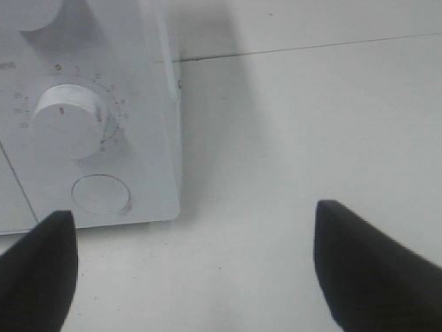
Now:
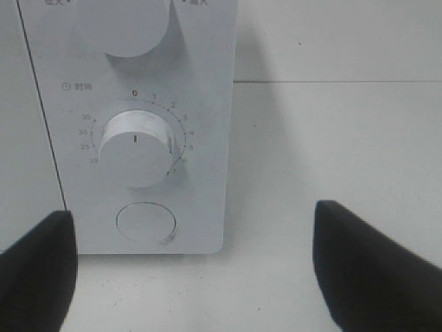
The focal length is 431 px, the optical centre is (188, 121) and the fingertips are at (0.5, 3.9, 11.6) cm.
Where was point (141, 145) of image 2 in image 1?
[69, 117]
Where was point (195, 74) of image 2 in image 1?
[111, 42]
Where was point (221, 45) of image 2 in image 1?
[127, 10]
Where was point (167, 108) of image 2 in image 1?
[93, 80]
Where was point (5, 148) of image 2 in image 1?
out of view
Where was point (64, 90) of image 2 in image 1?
out of view
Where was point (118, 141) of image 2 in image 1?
[46, 115]
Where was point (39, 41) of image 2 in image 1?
out of view
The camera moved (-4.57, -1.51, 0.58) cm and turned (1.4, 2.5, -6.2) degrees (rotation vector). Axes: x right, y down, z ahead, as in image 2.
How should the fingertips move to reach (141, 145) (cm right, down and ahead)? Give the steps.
In image 1: (69, 117)
Lens distortion: small
Without the rotation = (69, 117) rotated by (-1.4, -2.5, 6.2) degrees = (49, 114)
Shift in x = 49 - 141 = -92 px
Pixels from centre = 49 - 188 = -139 px
Depth = (focal length × move right - pixels from centre × move ahead) / shift = (431 × (-4.57) - (-139) × 0.58) / (-92) = (-1969.67 - (-80.62)) / (-92) = -1889.05 / (-92) = 20.5 cm
Right of the camera = (x - centre x) × depth / focal length = (141 - 188) × 20.5 / 431 = -2.2 cm
Down from the camera = (y - centre y) × depth / focal length = (145 - 121) × 20.5 / 431 = 1.1 cm
From the fingertips = (right, down, depth) - fingertips = (-2.2, 1.1, 20.5) - (0.5, 3.9, 11.6) = (-2.7, -2.8, 8.9) cm
Would the fingertips close on that exact spot? no
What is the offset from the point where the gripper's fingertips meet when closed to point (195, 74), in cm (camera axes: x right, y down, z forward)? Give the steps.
In image 1: (111, 42)
Lens distortion: small
Without the rotation = (111, 42) rotated by (-1.4, -2.5, 6.2) degrees = (100, 43)
Shift in x = 100 - 195 = -95 px
Pixels from centre = 100 - 188 = -88 px
Depth = (focal length × move right - pixels from centre × move ahead) / shift = (431 × (-4.57) - (-88) × 0.58) / (-95) = (-1969.67 - (-51.04)) / (-95) = -1918.63 / (-95) = 20.2 cm
Right of the camera = (x - centre x) × depth / focal length = (195 - 188) × 20.2 / 431 = 0.3 cm
Down from the camera = (y - centre y) × depth / focal length = (74 - 121) × 20.2 / 431 = -2.2 cm
From the fingertips = (right, down, depth) - fingertips = (0.3, -2.2, 20.2) - (0.5, 3.9, 11.6) = (-0.2, -6.1, 8.6) cm
Would the fingertips close on that exact spot? no
